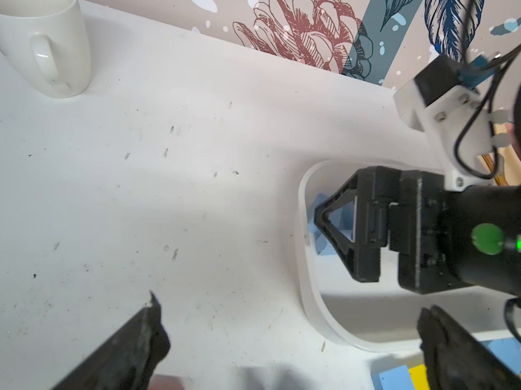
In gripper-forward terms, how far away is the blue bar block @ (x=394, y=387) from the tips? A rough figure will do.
0.06 m.
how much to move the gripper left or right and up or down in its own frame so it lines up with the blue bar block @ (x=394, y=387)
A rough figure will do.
Move 0.09 m to the right and 0.18 m down.
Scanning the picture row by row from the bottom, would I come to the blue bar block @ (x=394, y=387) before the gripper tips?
Yes.
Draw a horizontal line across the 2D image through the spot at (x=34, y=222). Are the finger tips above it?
No.
